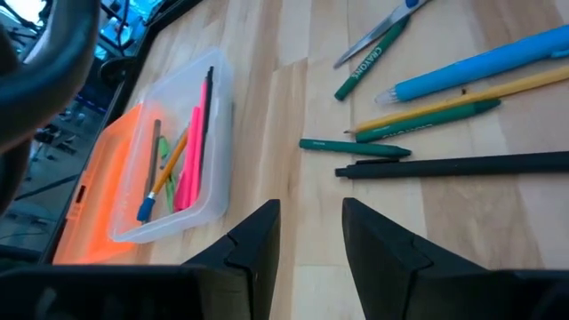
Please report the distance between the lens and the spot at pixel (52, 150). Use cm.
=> Close to 346.6cm.
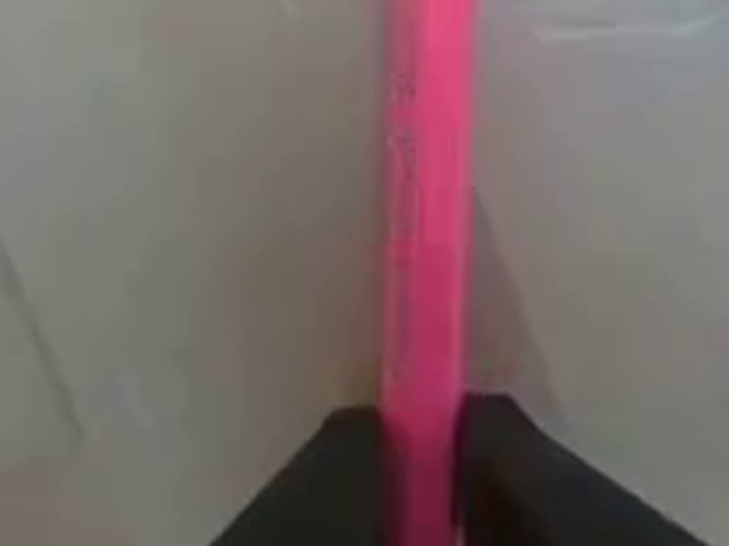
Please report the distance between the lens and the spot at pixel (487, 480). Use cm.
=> Close to 9.3cm.
